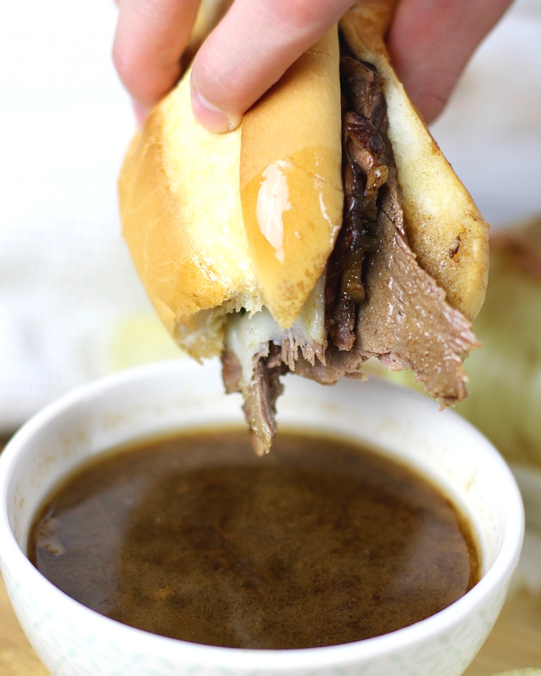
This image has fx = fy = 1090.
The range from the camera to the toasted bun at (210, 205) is 240 mm.
